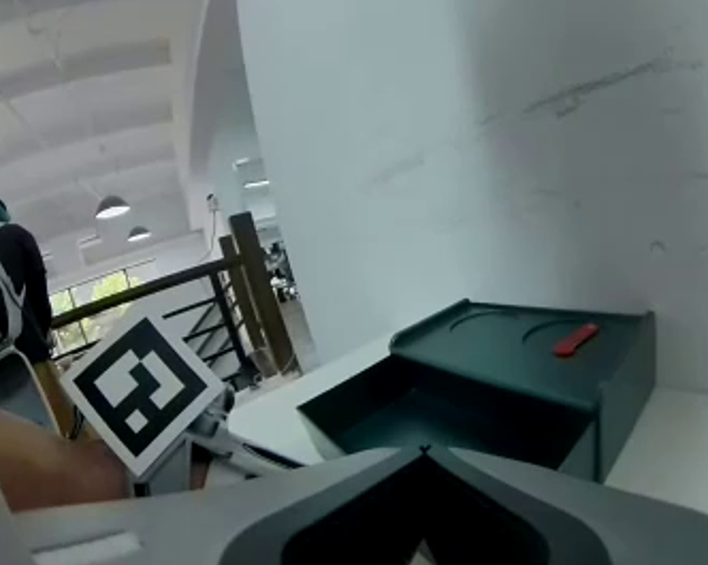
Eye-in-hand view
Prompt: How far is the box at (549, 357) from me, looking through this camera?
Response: Around 9.1 inches.

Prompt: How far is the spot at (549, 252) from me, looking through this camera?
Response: Around 11.4 inches.

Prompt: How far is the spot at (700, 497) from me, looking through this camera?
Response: Around 4.2 inches.

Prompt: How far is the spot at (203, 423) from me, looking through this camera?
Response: Around 6.7 inches.

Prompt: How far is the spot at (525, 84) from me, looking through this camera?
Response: Around 10.1 inches.

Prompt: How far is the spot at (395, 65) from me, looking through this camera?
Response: Around 15.9 inches.

